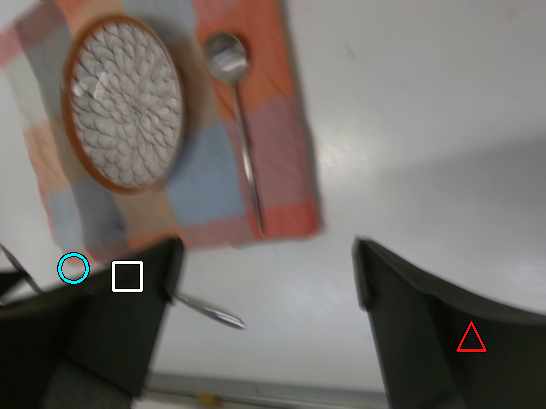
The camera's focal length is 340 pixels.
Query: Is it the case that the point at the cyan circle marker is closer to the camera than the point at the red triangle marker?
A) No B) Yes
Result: A
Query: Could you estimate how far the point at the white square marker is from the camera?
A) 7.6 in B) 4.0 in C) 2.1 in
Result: B
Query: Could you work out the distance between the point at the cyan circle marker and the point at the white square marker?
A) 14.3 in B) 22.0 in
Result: B
